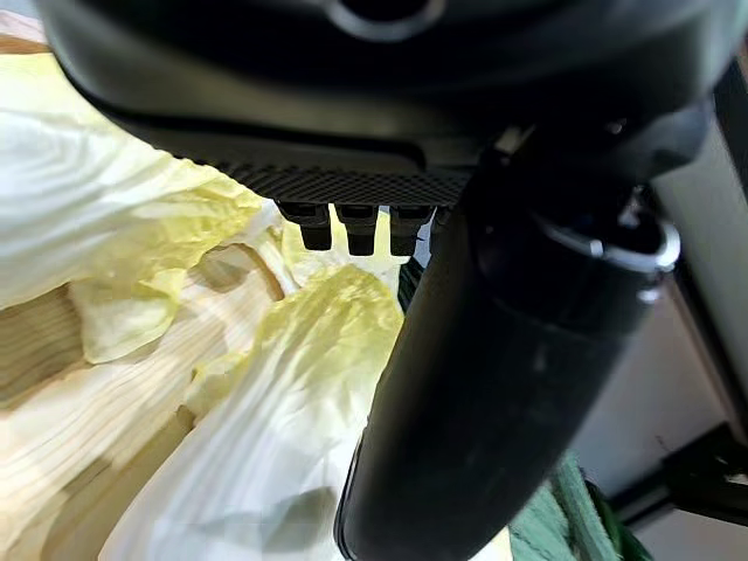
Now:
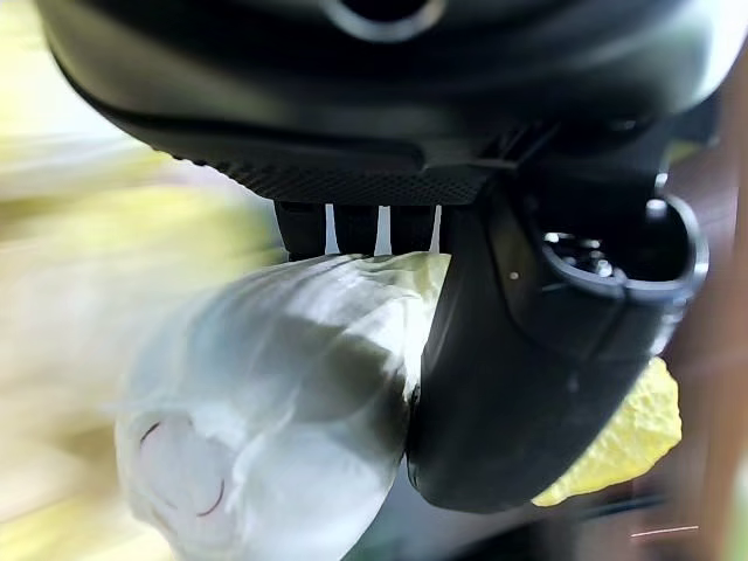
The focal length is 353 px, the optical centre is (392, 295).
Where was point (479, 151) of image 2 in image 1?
on the gripper
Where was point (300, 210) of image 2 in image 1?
on the gripper
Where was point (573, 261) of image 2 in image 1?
on the gripper
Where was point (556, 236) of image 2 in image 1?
moved
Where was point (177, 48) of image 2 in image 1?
on the gripper
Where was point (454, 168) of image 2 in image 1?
on the gripper
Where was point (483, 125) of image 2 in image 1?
on the gripper
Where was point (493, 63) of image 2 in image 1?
on the gripper
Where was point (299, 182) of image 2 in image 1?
on the gripper
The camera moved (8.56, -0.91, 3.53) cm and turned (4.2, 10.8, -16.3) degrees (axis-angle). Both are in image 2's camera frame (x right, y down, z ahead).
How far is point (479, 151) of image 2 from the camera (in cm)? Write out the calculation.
Match in image 1: it moves with the camera, so can't triangulate
Depth: about 5.4 cm
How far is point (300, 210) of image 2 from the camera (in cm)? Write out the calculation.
Match in image 1: it moves with the camera, so can't triangulate
Depth: about 11.9 cm
